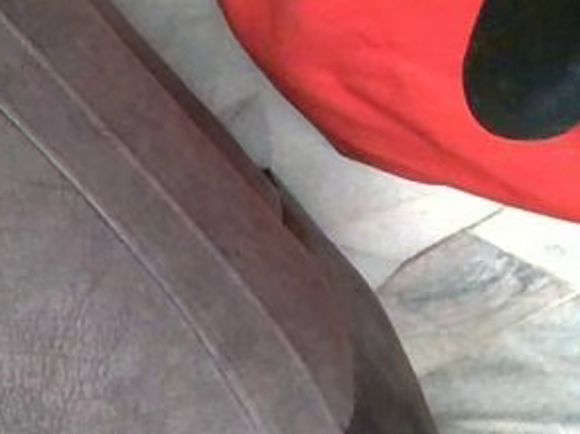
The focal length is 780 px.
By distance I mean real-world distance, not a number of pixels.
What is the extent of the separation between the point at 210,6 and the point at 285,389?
39.2 centimetres

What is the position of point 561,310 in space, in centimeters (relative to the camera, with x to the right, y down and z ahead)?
(28.9, 10.0, 88.8)

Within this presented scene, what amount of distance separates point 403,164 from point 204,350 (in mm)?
222

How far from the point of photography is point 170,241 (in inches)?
13.79

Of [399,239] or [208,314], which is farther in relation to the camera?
[399,239]

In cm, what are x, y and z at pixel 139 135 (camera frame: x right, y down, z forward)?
(-7.2, -3.9, 36.5)

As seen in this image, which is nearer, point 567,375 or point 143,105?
point 143,105

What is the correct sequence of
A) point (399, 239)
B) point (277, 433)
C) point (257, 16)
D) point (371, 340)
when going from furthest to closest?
point (399, 239) > point (371, 340) > point (257, 16) > point (277, 433)

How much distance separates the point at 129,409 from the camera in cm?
33.4

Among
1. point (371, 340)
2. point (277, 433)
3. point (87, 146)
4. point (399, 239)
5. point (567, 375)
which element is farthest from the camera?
point (567, 375)

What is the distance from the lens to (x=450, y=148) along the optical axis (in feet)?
1.464

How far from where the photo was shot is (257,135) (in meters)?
0.741

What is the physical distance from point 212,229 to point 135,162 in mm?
54

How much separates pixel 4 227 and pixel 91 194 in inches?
1.60

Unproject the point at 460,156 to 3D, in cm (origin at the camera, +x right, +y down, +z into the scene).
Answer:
(9.4, -3.4, 44.9)

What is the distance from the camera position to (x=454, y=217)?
0.814 metres

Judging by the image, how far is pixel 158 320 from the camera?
0.336m

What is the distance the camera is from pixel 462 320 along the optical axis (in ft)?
2.906

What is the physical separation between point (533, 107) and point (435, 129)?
346 mm

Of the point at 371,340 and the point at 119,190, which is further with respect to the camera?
the point at 371,340

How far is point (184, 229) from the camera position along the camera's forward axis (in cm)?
36.1

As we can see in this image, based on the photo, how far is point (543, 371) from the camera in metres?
0.936

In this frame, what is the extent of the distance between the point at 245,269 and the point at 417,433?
0.265m
